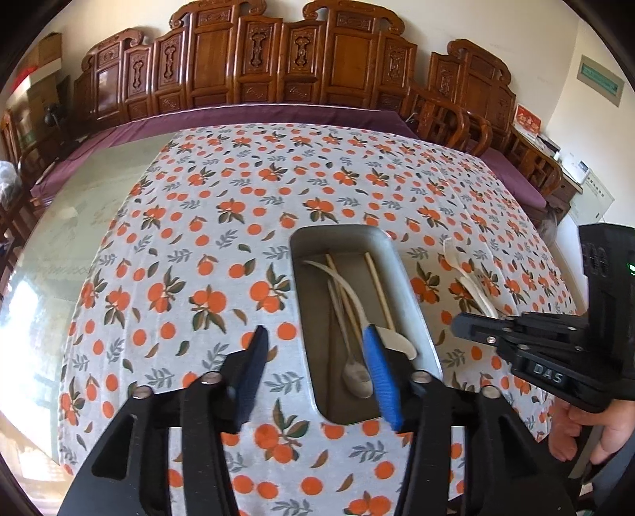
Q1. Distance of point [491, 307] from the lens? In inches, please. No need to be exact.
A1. Roughly 12 inches

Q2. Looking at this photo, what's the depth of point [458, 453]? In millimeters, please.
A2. Roughly 187 millimeters

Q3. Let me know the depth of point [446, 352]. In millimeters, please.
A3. Roughly 264 millimeters

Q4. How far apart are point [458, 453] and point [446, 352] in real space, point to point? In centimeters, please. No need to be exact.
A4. Roughly 13 centimeters

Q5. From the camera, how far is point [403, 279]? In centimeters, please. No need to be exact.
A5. Roughly 26 centimeters

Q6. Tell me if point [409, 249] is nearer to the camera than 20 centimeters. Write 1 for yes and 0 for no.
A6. 0

